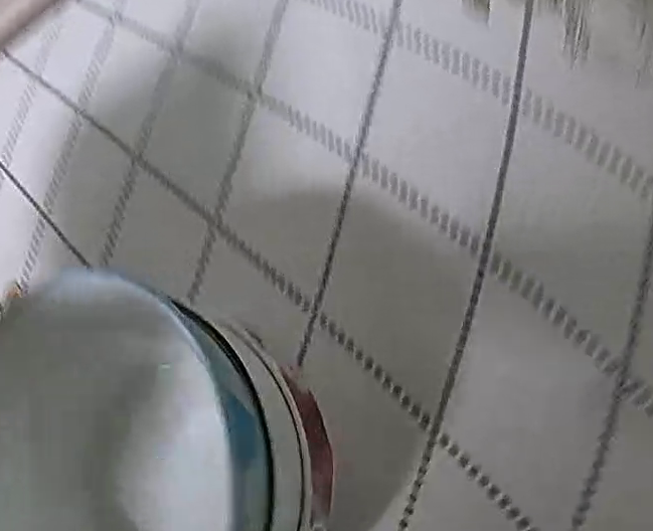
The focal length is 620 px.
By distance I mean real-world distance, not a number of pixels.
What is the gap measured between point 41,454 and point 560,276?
18.3 cm

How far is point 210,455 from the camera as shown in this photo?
19.1cm

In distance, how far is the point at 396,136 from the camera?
23.7 centimetres

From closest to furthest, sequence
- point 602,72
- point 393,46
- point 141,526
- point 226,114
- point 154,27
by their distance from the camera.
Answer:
point 141,526 < point 602,72 < point 393,46 < point 226,114 < point 154,27

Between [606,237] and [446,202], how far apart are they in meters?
0.059

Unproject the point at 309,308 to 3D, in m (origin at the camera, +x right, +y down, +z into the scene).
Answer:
(-0.006, 0.016, 0.234)

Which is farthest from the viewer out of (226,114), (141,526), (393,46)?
(226,114)

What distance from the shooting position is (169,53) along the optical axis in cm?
29.9

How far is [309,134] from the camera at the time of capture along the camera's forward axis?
25.3cm

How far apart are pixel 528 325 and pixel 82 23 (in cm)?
30.3

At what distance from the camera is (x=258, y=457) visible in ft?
0.455

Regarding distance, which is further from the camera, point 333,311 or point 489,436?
point 333,311

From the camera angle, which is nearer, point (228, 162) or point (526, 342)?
point (526, 342)

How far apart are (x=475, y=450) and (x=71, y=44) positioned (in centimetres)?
31.2

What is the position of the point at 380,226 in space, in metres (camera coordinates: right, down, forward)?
(0.020, -0.015, 0.231)

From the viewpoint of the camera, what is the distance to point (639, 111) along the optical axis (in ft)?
0.661

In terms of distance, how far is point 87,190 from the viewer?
0.300 m

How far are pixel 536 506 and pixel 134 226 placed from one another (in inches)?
8.19

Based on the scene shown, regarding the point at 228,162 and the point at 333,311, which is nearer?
the point at 333,311

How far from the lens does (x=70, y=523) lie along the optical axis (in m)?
0.181

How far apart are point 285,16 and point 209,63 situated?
0.141 feet

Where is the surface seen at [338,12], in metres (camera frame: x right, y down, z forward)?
(0.009, -0.113, 0.262)

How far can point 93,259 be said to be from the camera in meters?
0.286
